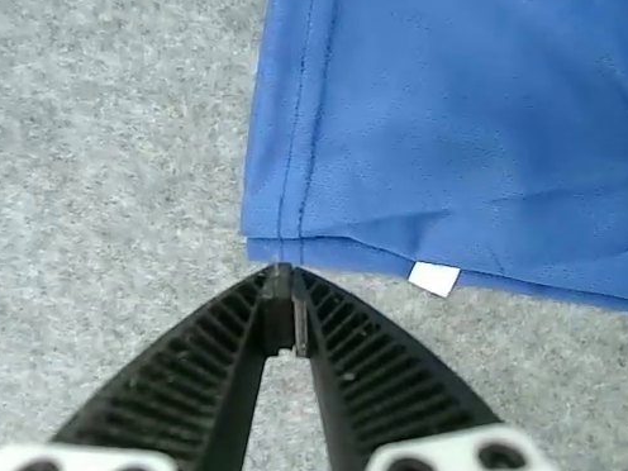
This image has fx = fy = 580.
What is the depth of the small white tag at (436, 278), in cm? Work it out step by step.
Physical span ≈ 1.5 cm
Edges: (412, 270), (454, 284)
Span in the image = √((454 − 412)² + (284 − 270)²) = 44 px
Distance = focal length × physical span / span in the image = 580 × 1.5 / 44 = 19.8 cm
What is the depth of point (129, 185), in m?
0.20
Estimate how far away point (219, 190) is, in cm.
19.5
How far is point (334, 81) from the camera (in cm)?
18.3
